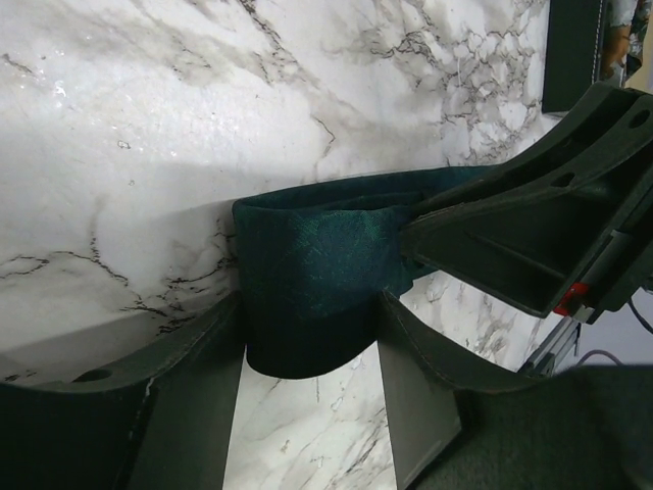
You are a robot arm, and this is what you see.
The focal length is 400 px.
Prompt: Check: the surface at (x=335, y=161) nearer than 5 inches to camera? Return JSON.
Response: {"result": false}

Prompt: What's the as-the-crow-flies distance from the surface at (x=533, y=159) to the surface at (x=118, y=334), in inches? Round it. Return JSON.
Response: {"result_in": 8}

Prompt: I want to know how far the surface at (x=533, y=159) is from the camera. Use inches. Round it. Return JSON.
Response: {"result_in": 8}

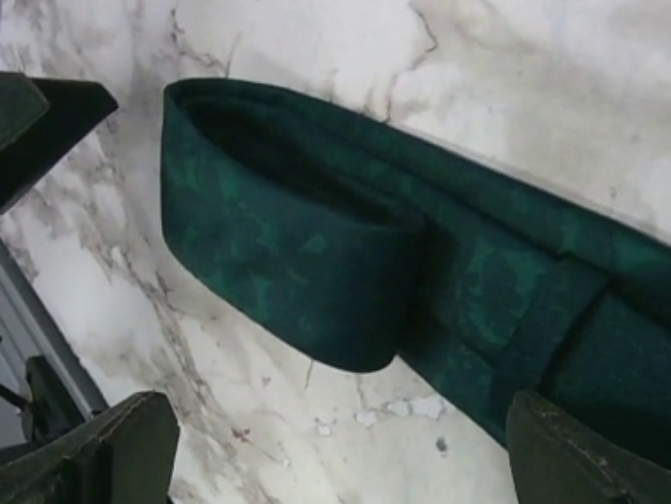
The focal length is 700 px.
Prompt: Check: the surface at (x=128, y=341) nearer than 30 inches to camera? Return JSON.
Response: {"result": true}

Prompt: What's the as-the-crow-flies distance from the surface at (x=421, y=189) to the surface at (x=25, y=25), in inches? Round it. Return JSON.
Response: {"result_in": 15}

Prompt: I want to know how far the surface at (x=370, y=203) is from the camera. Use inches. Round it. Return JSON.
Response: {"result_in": 8}

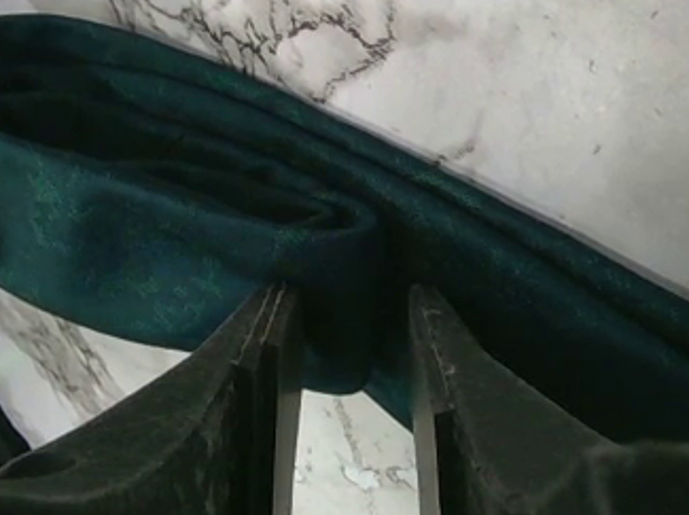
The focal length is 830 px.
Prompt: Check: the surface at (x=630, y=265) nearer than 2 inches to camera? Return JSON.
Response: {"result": false}

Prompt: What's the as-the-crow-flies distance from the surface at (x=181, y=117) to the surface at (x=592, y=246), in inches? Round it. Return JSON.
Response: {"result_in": 3}

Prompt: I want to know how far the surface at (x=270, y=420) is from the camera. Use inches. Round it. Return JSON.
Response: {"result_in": 5}

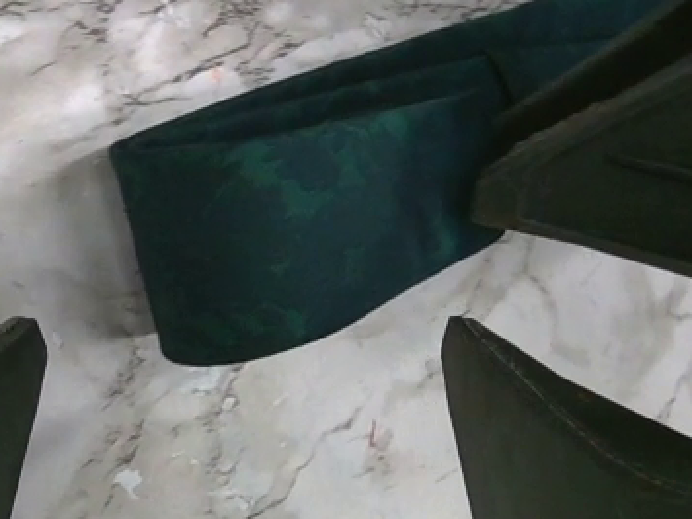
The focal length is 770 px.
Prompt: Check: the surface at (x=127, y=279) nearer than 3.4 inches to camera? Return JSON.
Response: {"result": false}

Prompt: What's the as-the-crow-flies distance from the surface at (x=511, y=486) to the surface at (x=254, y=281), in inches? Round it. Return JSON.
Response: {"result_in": 3}

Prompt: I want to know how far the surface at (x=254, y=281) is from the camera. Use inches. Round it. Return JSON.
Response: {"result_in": 7}

